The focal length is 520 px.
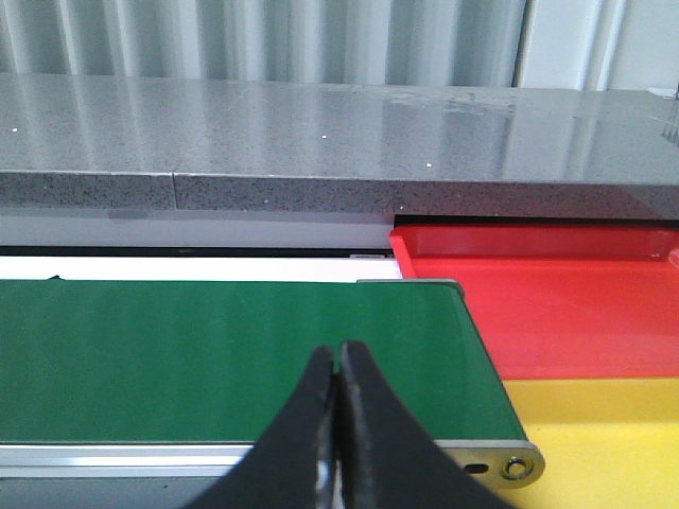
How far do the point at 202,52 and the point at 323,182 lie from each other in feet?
2.15

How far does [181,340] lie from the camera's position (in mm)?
314

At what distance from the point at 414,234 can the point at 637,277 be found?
0.743 ft

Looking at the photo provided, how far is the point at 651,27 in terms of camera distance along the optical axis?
3.228ft

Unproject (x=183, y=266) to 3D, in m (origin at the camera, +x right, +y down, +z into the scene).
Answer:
(-0.157, 0.025, 0.535)

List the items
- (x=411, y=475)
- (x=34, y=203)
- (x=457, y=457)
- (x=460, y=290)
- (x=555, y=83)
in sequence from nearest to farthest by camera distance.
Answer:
1. (x=411, y=475)
2. (x=457, y=457)
3. (x=460, y=290)
4. (x=34, y=203)
5. (x=555, y=83)

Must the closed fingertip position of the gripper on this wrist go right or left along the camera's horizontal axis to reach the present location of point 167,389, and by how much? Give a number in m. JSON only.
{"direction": "left", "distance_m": 0.092}

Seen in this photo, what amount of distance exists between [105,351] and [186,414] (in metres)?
0.08

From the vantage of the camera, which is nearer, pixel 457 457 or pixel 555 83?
pixel 457 457

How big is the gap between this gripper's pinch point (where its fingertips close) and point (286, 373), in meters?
0.18

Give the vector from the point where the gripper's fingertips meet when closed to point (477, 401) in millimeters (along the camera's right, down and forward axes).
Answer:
(71, 51, 157)

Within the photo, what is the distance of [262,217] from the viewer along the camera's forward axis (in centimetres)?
54.1

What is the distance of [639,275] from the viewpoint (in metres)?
0.54

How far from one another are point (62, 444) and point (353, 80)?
2.990 feet

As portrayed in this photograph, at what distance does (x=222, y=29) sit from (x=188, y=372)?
0.89 metres

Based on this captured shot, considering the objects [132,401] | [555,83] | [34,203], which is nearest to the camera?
[132,401]

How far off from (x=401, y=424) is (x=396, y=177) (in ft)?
1.47

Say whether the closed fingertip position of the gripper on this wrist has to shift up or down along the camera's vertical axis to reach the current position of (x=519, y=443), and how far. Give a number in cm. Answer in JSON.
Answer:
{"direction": "down", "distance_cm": 6.2}

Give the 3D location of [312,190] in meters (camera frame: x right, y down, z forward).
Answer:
(-0.024, -0.051, 0.515)

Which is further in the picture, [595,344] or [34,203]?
[34,203]

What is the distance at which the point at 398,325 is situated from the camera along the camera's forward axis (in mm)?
334

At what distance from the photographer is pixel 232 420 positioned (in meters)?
0.26

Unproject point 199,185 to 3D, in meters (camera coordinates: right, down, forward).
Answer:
(-0.133, -0.056, 0.511)

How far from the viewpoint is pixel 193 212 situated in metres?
0.53

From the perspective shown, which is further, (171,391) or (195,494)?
(171,391)

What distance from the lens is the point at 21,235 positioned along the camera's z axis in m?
0.55

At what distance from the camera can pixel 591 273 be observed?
1.762ft
